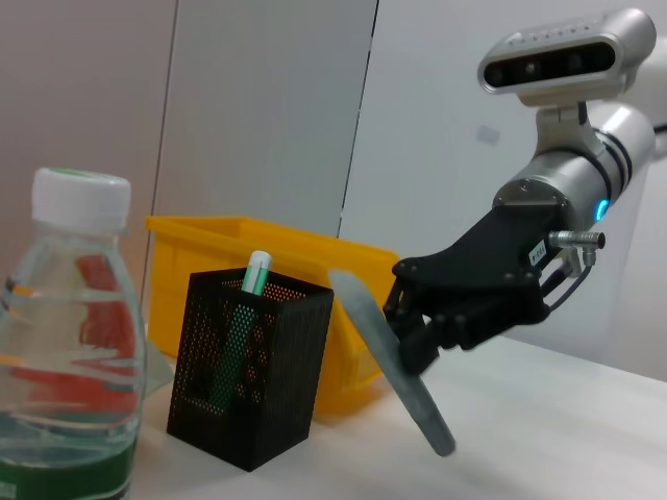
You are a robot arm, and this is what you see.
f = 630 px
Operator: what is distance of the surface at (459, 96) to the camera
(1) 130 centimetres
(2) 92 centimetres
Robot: 2
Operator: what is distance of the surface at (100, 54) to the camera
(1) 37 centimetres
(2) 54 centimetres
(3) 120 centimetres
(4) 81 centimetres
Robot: 2
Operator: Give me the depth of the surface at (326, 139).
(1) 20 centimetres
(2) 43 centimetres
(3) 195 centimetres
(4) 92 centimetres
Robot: 4
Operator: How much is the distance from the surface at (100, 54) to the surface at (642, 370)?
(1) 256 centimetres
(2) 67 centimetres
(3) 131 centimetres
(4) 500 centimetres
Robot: 1
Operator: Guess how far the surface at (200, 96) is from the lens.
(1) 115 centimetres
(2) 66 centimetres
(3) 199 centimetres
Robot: 2
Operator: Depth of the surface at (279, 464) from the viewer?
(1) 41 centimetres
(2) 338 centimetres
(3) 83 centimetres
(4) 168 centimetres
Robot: 1
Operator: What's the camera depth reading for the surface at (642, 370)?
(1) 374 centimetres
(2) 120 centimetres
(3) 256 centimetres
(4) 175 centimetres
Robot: 3
